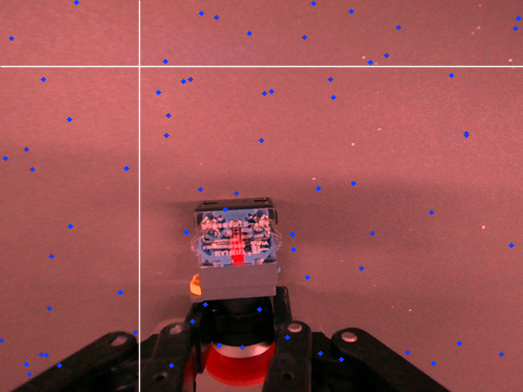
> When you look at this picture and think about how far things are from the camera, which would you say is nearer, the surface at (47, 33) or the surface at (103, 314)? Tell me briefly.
The closer one is the surface at (47, 33).
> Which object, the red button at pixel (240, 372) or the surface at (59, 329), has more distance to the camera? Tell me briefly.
It's the surface at (59, 329).
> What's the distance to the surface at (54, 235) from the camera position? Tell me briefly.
Approximately 0.155 m.
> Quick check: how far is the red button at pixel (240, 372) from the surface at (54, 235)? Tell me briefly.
Roughly 0.111 m.
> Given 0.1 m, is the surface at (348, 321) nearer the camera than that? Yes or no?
No
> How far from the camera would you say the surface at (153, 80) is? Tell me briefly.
0.144 m, roughly.
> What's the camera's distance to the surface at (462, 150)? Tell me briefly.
Roughly 0.157 m.
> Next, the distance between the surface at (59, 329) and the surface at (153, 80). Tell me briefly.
Looks like 0.136 m.
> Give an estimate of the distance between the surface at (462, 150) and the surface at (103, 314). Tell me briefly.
That's roughly 0.202 m.
